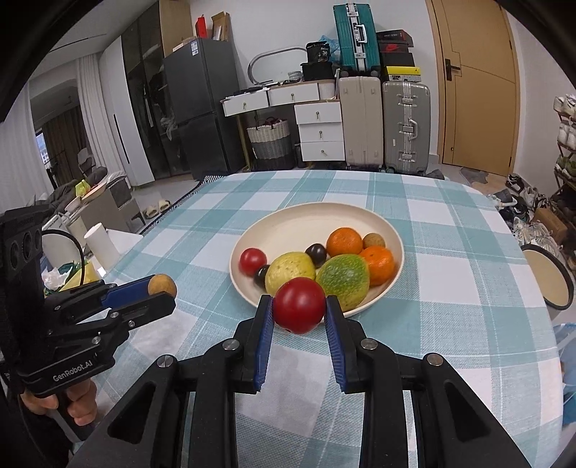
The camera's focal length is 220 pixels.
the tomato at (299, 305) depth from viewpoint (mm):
109
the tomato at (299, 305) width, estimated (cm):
2.8
